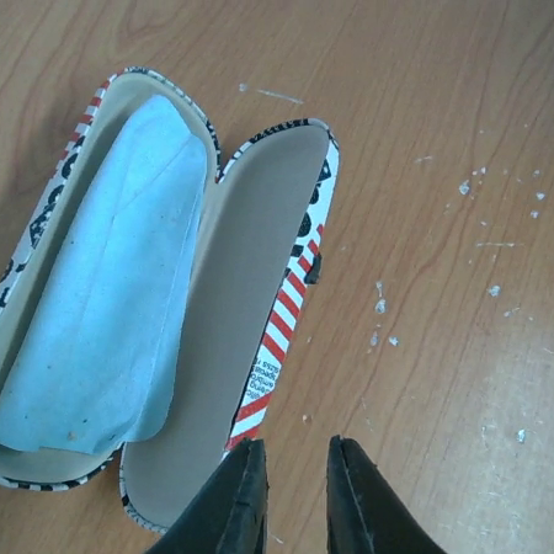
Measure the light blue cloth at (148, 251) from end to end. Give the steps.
Real size ≈ 13.4 cm
Opposite edges: (63, 448), (197, 138)
Apparent size = √((197 − 63)² + (448 − 138)²) = 338 px
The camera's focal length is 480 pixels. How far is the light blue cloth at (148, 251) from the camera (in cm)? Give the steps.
Distance from the camera = focal length × real size / apparent size = 480 × 13.4 / 338 = 19.0 cm
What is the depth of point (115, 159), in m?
0.174
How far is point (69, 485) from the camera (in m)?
0.163
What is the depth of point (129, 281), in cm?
18.7
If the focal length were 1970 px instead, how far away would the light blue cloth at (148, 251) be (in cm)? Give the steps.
Distance from the camera = focal length × real size / apparent size = 1970 × 13.4 / 338 = 78.1 cm
